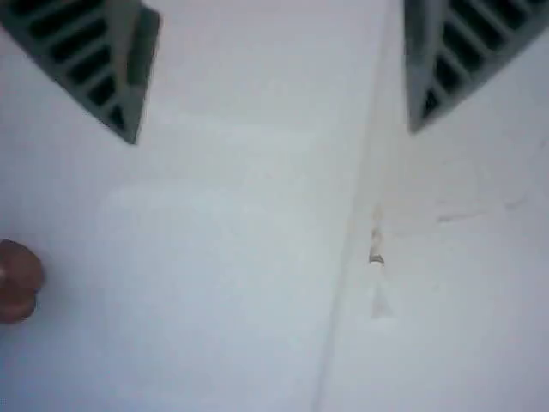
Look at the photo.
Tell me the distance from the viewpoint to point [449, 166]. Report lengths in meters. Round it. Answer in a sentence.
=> In this image, the depth of point [449, 166] is roughly 0.20 meters.
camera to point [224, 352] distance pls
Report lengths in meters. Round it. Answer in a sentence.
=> Along the camera's viewing axis, point [224, 352] is 0.18 meters out.
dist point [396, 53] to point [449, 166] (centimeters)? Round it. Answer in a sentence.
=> A string stretched from point [396, 53] to point [449, 166] would measure 7 centimeters.
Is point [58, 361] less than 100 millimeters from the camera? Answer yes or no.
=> No.
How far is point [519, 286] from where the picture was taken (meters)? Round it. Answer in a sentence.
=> The depth of point [519, 286] is 0.19 meters.
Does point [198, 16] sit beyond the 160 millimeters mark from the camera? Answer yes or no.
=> Yes.
